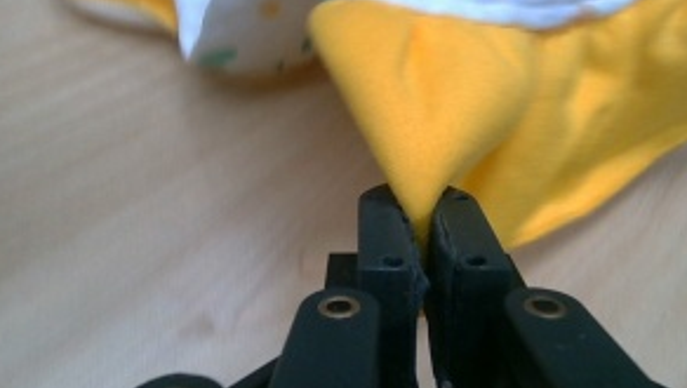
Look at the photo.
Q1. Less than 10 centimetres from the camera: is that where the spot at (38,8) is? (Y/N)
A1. N

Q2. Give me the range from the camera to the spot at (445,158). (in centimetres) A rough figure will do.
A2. approx. 11 centimetres

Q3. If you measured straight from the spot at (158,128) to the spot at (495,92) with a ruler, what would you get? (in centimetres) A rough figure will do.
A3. approx. 12 centimetres

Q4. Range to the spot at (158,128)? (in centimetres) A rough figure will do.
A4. approx. 19 centimetres

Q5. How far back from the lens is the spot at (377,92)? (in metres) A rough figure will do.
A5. approx. 0.11 metres

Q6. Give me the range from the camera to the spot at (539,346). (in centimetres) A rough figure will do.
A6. approx. 6 centimetres

